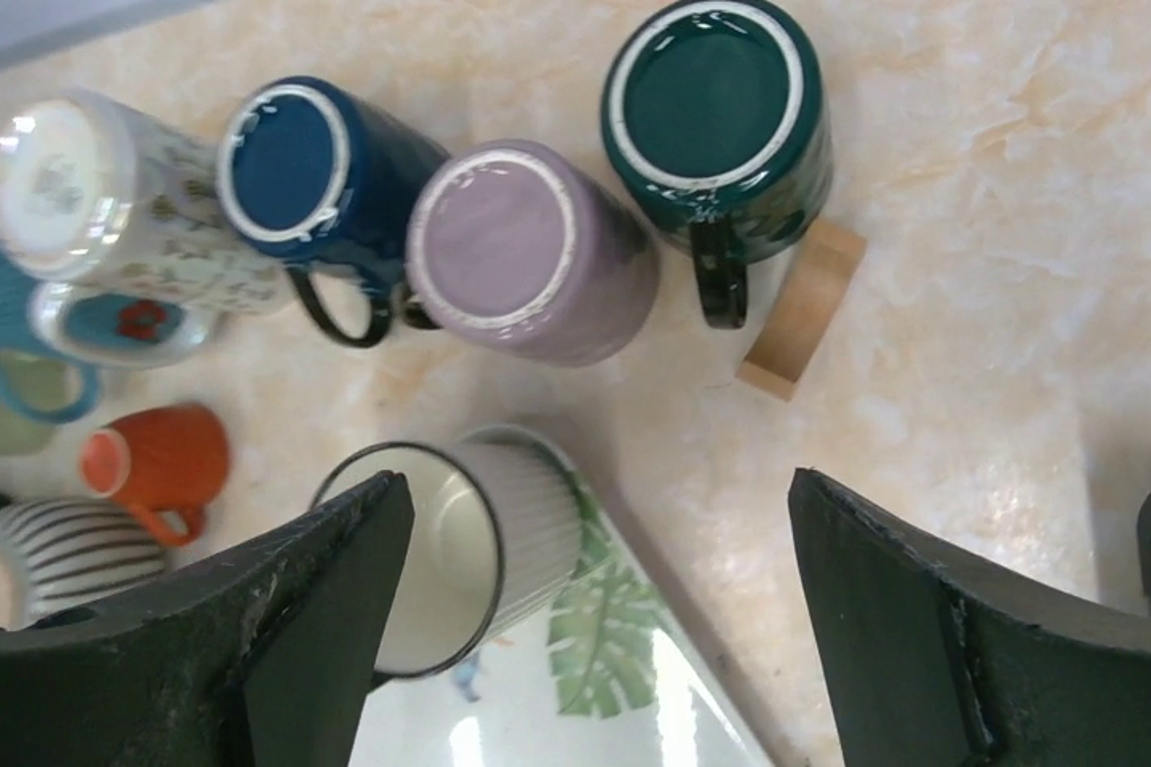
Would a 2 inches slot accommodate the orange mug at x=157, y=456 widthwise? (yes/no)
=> No.
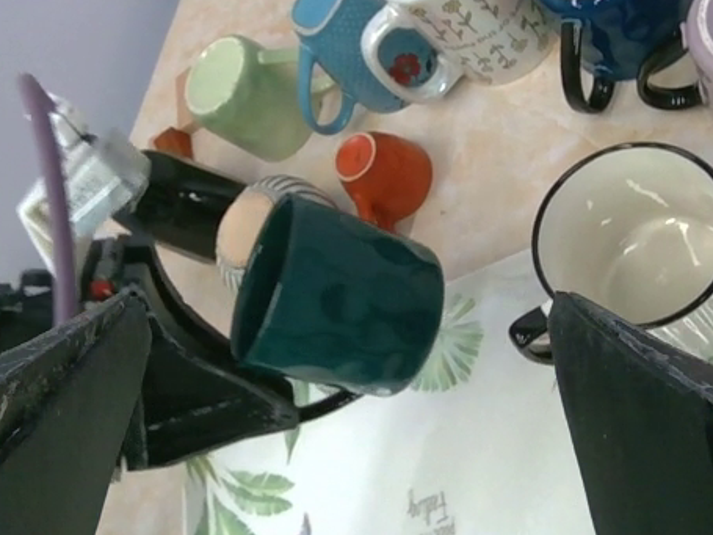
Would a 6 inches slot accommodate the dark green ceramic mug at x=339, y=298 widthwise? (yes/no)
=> Yes.
